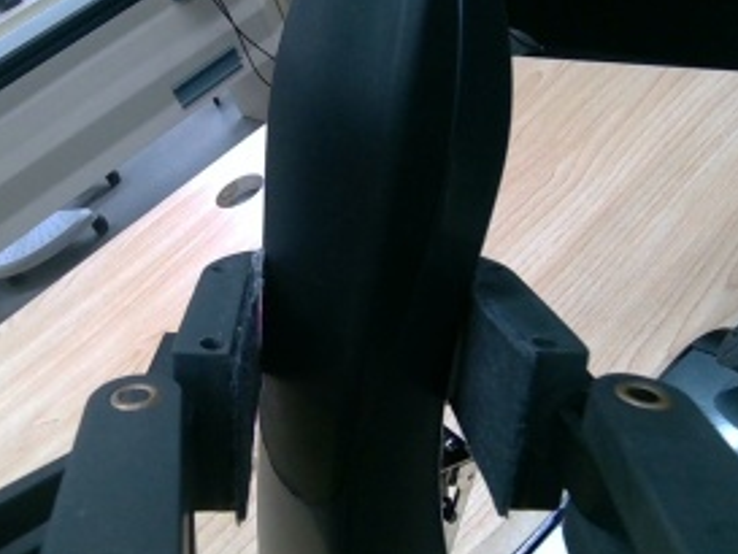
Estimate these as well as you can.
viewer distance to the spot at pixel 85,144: 141.3 centimeters
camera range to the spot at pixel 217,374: 7.3 centimeters
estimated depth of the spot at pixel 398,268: 7.9 centimeters
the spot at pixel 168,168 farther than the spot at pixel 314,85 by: 197.7 centimeters
